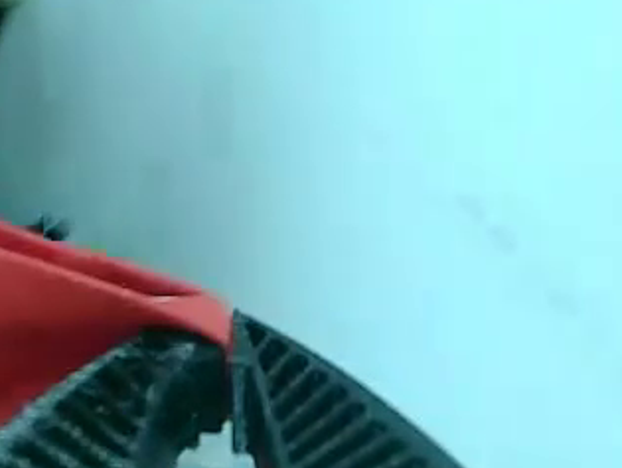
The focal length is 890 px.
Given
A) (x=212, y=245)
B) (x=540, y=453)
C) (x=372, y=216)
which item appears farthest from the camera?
(x=212, y=245)

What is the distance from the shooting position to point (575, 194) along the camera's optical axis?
0.576 meters

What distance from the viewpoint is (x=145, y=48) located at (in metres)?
1.080

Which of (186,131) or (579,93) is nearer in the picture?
(579,93)

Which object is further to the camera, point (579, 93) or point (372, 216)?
point (372, 216)

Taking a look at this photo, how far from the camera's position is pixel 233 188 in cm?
90.3

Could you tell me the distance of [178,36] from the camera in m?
1.025

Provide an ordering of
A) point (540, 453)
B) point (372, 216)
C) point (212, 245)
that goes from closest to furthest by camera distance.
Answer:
point (540, 453)
point (372, 216)
point (212, 245)

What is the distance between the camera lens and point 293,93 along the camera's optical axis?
841mm

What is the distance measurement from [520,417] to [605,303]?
0.316ft

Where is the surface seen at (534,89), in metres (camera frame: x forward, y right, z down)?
(0.613, 0.152, -0.099)

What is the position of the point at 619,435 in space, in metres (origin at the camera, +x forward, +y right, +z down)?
(0.535, 0.178, 0.116)

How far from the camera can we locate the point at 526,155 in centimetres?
61.1

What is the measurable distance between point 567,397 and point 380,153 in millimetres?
257

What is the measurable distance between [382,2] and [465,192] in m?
0.202

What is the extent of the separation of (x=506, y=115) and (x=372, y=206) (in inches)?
5.76

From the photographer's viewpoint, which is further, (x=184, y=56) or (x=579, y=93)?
(x=184, y=56)

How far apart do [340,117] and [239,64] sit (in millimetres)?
187

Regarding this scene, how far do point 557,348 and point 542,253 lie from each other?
62 millimetres

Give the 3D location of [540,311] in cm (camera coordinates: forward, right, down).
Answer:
(58.7, 14.7, 4.9)

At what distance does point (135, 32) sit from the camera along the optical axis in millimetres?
1106

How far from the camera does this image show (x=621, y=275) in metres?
0.544

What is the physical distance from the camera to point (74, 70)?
122.2cm
